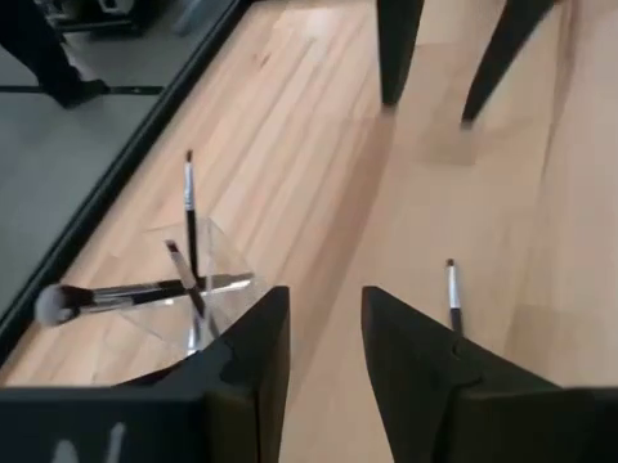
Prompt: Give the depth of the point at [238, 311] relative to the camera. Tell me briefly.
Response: Somewhere near 31.4 centimeters.

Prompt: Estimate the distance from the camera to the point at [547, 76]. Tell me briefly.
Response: It's 35.3 centimeters away.

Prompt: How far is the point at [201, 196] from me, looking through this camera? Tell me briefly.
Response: Approximately 40.0 centimeters.

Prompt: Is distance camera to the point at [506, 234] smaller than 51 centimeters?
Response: yes

